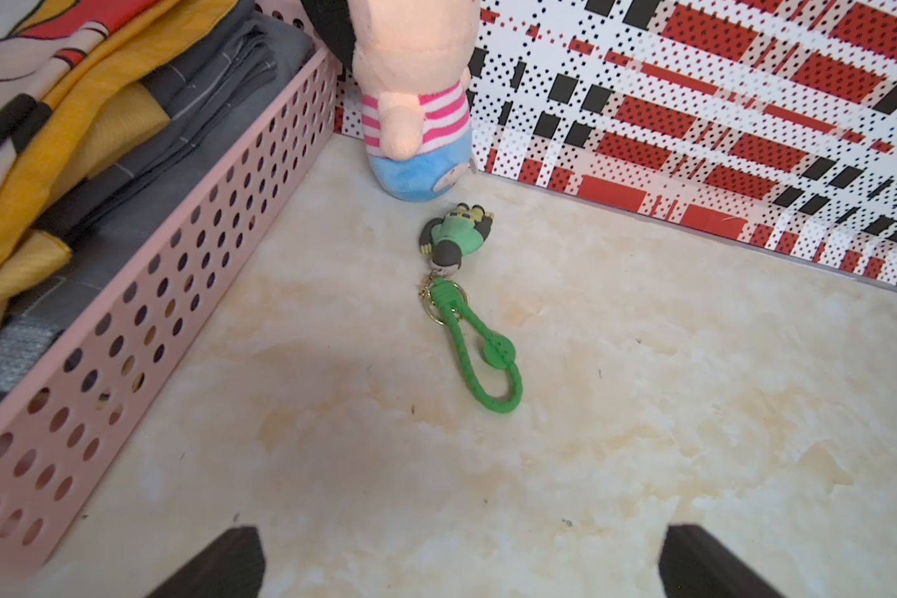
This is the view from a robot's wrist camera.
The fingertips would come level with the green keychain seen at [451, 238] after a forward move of 8.8 inches.
